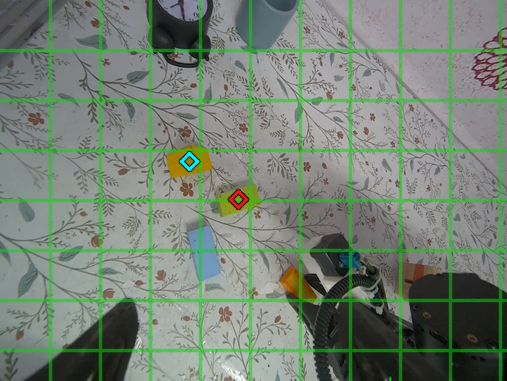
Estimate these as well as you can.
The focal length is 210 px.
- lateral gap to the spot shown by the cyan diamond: 6.3 centimetres left.
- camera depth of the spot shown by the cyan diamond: 27.2 centimetres.
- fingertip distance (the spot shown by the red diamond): 20.8 centimetres.
